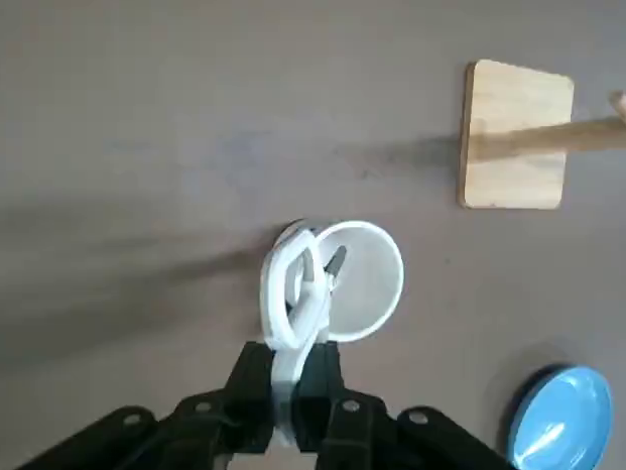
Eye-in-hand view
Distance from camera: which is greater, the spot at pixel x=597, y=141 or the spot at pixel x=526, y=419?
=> It would be the spot at pixel x=526, y=419.
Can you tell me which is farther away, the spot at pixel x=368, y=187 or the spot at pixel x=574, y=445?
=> The farther one is the spot at pixel x=574, y=445.
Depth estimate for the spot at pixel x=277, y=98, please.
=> It's 35.4 cm away.
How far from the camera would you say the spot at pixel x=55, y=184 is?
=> It's 29.7 cm away.
